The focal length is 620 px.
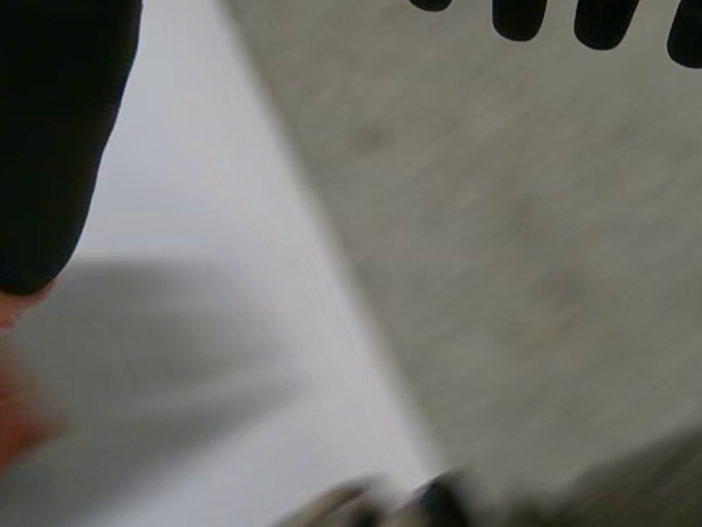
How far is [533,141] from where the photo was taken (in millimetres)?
490

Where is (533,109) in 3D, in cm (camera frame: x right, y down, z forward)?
(14.8, -12.4, 48.9)

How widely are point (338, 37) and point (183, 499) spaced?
1.424 ft

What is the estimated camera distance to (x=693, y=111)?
44.7cm

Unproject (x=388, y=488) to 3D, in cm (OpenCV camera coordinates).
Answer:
(2.2, 12.9, 35.6)

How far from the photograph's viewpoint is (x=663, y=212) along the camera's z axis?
0.456 m

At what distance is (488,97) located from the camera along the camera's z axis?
0.502 meters

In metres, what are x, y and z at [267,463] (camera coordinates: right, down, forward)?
(-0.035, 0.085, 0.269)

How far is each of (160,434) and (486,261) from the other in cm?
33.8

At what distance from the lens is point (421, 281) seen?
1.726 feet

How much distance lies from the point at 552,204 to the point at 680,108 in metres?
0.119

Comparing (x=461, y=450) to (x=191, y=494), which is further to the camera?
(x=461, y=450)

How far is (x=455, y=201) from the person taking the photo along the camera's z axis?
0.514m

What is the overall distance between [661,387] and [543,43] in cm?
28.7

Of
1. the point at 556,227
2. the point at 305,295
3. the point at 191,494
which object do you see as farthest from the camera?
the point at 556,227

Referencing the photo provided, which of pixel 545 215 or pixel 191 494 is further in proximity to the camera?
pixel 545 215

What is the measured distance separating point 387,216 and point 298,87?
14.4 cm

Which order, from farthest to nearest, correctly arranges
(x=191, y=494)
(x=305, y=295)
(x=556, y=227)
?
(x=556, y=227), (x=305, y=295), (x=191, y=494)

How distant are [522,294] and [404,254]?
0.344ft

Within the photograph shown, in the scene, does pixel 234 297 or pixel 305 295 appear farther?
pixel 305 295

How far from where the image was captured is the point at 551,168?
0.486m

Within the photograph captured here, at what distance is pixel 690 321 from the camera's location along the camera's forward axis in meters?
0.451

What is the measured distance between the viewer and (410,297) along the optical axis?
53.0cm
